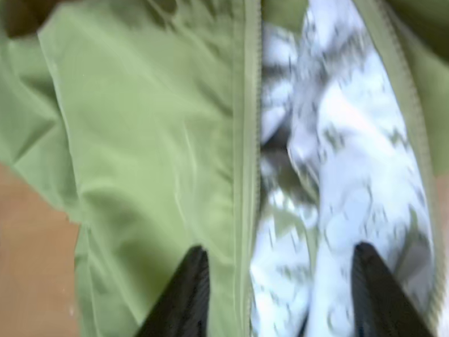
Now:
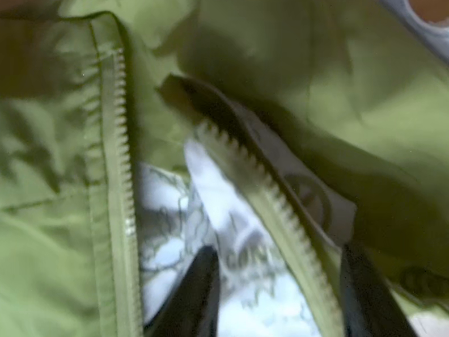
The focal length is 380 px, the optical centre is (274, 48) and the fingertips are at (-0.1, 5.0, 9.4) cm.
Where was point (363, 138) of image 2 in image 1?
out of view
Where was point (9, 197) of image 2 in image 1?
[186, 16]
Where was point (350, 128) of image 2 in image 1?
out of view
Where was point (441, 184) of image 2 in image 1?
out of view
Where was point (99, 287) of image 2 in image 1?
[234, 95]
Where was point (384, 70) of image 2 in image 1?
out of view
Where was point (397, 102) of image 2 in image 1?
out of view
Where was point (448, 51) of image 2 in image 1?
out of view
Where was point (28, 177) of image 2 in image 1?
[198, 6]
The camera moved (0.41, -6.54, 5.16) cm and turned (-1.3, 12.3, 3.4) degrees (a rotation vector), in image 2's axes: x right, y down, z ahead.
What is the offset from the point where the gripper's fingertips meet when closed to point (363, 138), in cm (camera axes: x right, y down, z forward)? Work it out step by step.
Match in image 1: out of view, so can't triangulate
Depth by eye: about 13.3 cm
Right of the camera: about 3.1 cm
Down from the camera: about 2.9 cm
From the fingertips = (right, down, depth) - fingertips = (3.1, 2.9, 13.3) - (-0.1, 5.0, 9.4) = (3.2, -2.1, 3.9) cm
Would closing now pinch that exact spot? no
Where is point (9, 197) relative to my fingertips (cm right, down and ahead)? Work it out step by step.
Match in image 1: (186, 16)
Lens distortion: small
With the camera's turn undone = (186, 16) rotated by (1.3, -12.3, -3.4) degrees = (92, 13)
Parallax in y = 13 - 197 = -184 px
Pixels from centre = 13 - 48 = -35 px
Depth = (focal length * move down - pixels from centre * move ahead) / parallax = (380 * (-6.54) - (-35) * 5.16) / (-184) = (-2485.2 - (-180.6)) / (-184) = -2304.6 / (-184) = 12.5 cm
Right of the camera: about -8.7 cm
Down from the camera: about 4.6 cm
From the fingertips = (right, down, depth) - fingertips = (-8.7, 4.6, 12.5) - (-0.1, 5.0, 9.4) = (-8.6, -0.4, 3.1) cm
Would closing now pinch that exact spot? no
